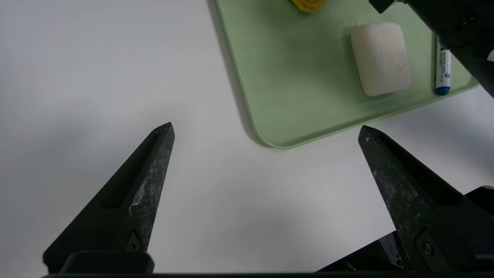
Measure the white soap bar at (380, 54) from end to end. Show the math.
Actual size ≈ 8.4 cm
Edge pixels: (373, 23), (389, 92)
Size in pixels = √((389 − 373)² + (92 − 23)²) = 71 px
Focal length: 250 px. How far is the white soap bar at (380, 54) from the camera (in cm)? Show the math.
Depth = focal length × actual size / size in pixels = 250 × 8.4 / 71 = 29.6 cm
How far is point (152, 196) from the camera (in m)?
0.095
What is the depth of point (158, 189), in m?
0.104
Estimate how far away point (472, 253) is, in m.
0.064
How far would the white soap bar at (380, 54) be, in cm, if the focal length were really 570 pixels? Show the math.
Depth = focal length × actual size / size in pixels = 570 × 8.4 / 71 = 67.4 cm
